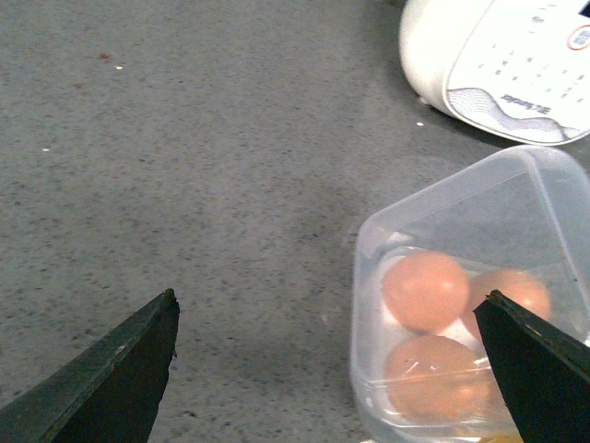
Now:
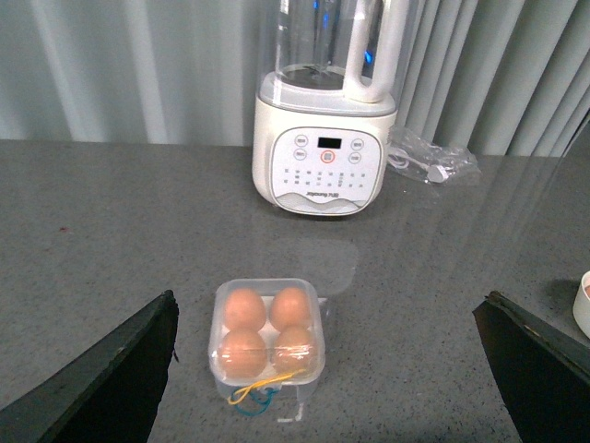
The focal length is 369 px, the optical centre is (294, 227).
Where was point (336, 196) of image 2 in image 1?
[545, 112]
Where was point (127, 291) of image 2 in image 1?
[205, 190]
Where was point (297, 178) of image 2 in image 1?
[502, 65]
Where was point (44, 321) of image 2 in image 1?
[67, 214]
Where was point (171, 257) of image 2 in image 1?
[272, 146]
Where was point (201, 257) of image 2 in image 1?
[319, 158]
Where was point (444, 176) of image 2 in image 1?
out of view
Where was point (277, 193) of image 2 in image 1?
[453, 83]
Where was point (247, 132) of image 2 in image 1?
out of view
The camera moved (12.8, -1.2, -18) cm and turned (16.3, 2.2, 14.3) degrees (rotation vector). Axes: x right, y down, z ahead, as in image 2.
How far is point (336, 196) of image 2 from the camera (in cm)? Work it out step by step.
Match in image 1: (545, 112)
Lens distortion: small
Corrected for the turn = (545, 112) rotated by (-16.3, -2.2, -14.3) degrees = (489, 170)
Shift in x = 489 - 336 = 153 px
Pixels from centre = 489 - 294 = 195 px
Depth = (focal length * move right - pixels from centre * move ahead) / shift = (369 * 12.8 - 195 * (-18)) / 153 = (4723.2 - (-3510)) / 153 = 8233.2 / 153 = 53.8 cm
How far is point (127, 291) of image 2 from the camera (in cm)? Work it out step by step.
Match in image 1: (205, 190)
Lens distortion: small
Corrected for the turn = (205, 190) rotated by (-16.3, -2.2, -14.3) degrees = (195, 321)
Shift in x = 195 - 127 = 68 px
Pixels from centre = 195 - 294 = -99 px
Depth = (focal length * move right - pixels from centre * move ahead) / shift = (369 * 12.8 - (-99) * (-18)) / 68 = (4723.2 - 1782) / 68 = 2941.2 / 68 = 43.3 cm
